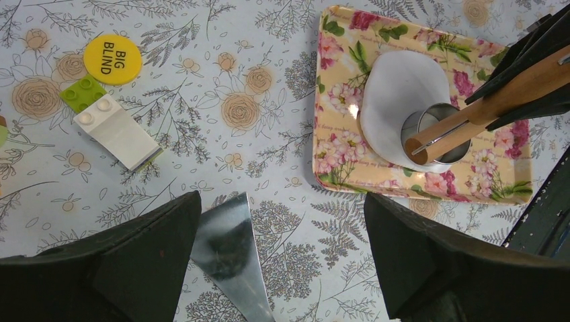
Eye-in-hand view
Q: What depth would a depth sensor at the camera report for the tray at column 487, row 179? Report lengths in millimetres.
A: 365mm
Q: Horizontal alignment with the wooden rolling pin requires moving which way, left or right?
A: right
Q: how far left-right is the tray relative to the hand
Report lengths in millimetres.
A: 258mm to the right
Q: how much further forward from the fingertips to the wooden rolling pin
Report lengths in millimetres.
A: 95mm
